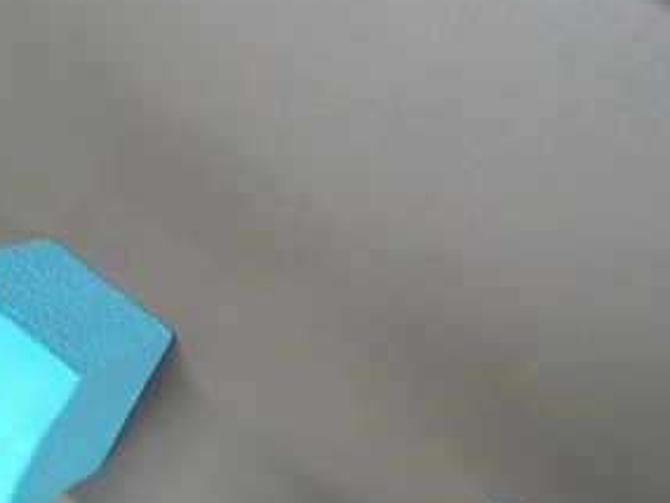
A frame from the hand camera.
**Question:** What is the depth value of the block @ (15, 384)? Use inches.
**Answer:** About 10.5 inches from the camera.

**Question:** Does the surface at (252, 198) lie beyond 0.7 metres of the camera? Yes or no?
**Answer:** no

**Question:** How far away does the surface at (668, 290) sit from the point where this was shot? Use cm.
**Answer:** 26.8 centimetres or so.

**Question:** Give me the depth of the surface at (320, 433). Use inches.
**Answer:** That's 12.1 inches.

